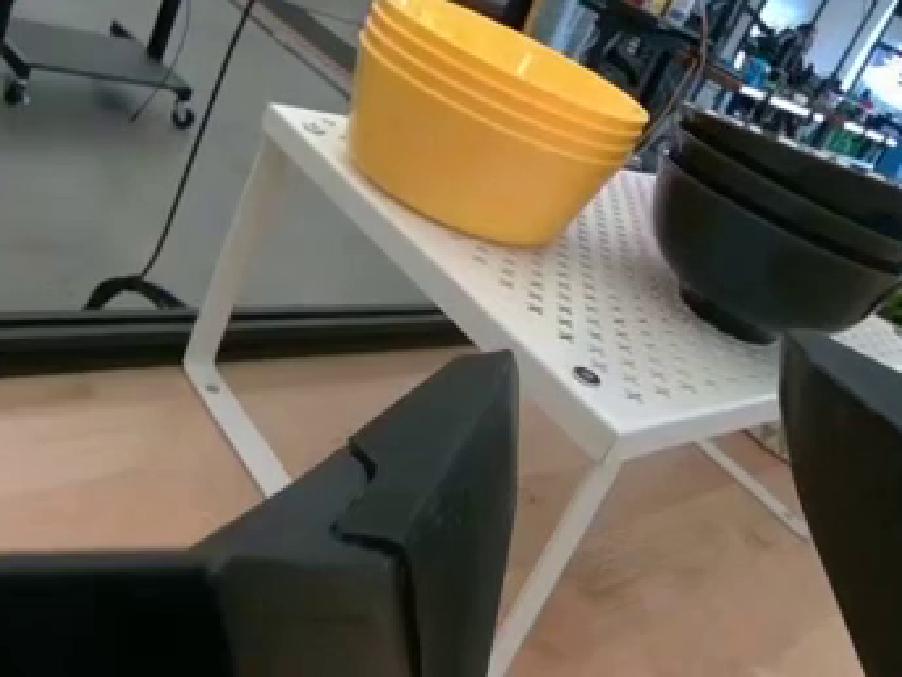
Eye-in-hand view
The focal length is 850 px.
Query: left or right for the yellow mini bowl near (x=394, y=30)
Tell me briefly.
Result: That's left.
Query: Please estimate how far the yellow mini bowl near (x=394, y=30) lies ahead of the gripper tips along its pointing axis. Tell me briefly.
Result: Still 8.4 inches.
